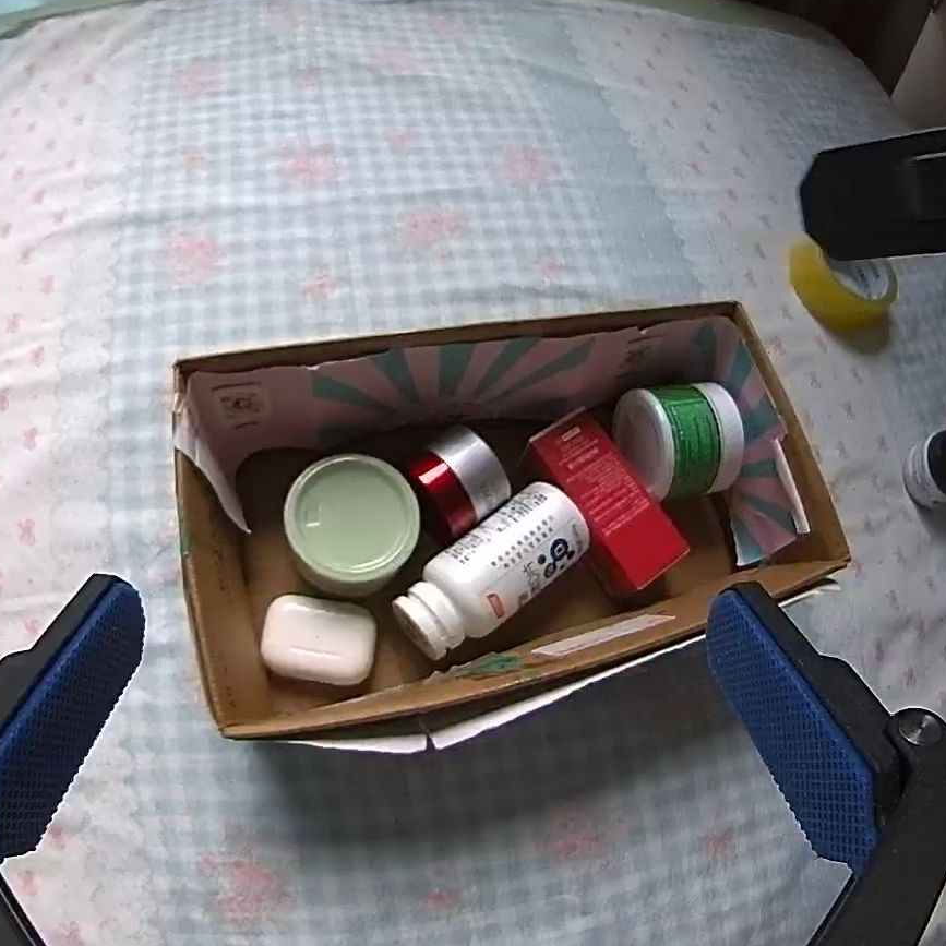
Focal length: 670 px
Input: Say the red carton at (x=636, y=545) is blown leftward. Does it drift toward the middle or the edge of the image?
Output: the middle
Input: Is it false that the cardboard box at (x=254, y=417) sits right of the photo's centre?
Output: yes
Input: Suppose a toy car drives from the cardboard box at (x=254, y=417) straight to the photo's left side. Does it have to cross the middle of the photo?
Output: no
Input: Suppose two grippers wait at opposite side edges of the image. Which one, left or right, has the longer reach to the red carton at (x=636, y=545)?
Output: left
